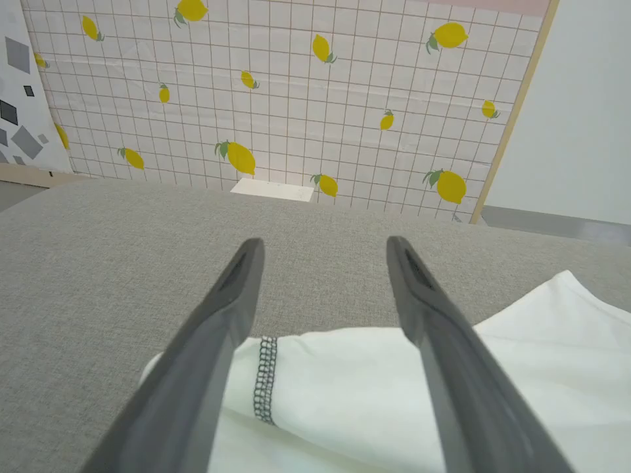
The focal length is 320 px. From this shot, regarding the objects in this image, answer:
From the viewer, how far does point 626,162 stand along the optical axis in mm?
948

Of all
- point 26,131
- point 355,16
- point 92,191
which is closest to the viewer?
point 92,191

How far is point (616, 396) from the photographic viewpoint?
0.202 meters

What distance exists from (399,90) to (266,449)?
2.606ft

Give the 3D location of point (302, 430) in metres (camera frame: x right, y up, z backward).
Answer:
(-0.007, -0.102, -0.172)

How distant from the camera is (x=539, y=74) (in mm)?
853

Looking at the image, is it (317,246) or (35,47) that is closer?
(317,246)

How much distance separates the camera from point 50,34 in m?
0.793

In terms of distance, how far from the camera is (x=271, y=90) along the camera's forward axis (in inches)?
31.95

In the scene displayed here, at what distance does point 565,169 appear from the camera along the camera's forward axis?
99.2cm

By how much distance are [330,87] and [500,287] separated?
2.167 feet

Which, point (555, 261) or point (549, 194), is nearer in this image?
point (555, 261)

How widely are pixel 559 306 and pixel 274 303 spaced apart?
243mm

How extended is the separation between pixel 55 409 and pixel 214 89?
81.9 cm

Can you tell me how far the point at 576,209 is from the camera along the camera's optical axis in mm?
1058

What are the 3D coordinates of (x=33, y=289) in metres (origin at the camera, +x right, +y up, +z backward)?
(-0.228, -0.043, -0.252)

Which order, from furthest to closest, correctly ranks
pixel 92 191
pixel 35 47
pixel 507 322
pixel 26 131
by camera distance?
1. pixel 26 131
2. pixel 35 47
3. pixel 92 191
4. pixel 507 322

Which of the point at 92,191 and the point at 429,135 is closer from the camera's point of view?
the point at 92,191

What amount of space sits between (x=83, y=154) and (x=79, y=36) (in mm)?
351

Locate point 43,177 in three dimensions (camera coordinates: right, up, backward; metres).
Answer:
(-0.926, 0.202, -1.054)

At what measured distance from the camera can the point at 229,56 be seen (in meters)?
0.779

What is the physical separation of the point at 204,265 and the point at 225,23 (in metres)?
0.707

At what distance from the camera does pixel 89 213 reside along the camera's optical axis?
0.357m
